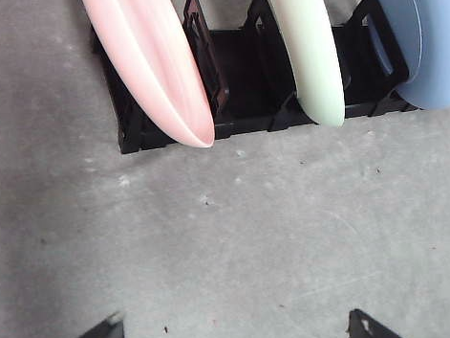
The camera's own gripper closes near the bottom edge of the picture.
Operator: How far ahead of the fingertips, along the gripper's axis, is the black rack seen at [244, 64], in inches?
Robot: Looking down the gripper's axis, the fingertips are behind the black rack seen at [244, 64] by 15.4 in.
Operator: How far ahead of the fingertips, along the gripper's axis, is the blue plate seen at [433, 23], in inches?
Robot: Looking down the gripper's axis, the fingertips are behind the blue plate seen at [433, 23] by 12.6 in.
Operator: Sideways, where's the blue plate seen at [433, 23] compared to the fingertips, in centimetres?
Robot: In the left-right direction, the blue plate seen at [433, 23] is displaced from the claw by 17.3 cm right.
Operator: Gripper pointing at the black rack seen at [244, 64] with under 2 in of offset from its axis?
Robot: No.
